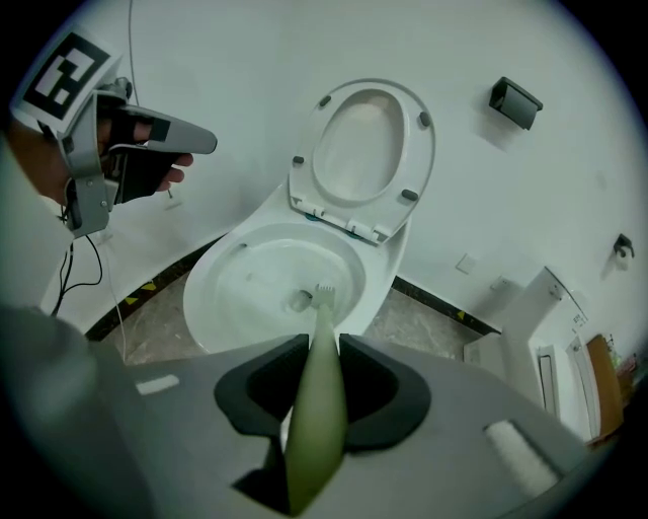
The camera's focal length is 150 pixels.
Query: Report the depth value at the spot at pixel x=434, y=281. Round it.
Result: Approximately 0.72 m
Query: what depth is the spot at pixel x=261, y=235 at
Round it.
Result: Approximately 0.40 m
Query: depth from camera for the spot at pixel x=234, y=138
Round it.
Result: Approximately 0.59 m
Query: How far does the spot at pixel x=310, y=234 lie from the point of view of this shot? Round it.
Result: Approximately 0.45 m
